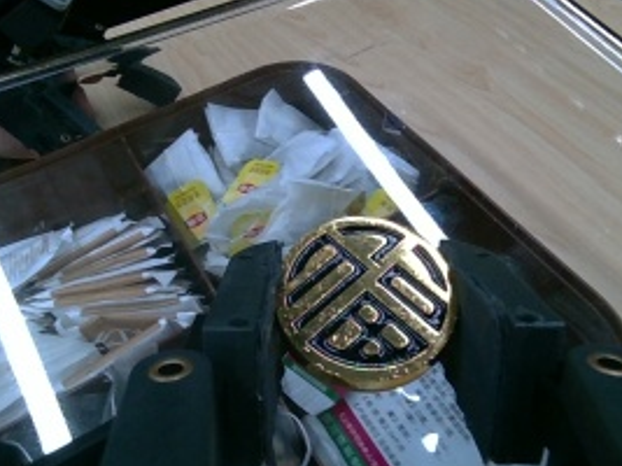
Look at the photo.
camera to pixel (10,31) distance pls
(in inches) 10
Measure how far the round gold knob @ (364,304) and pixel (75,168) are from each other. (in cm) 24
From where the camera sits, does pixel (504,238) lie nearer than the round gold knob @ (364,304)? No
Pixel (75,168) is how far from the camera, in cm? 27
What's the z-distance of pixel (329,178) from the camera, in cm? 27
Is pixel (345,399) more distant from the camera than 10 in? No
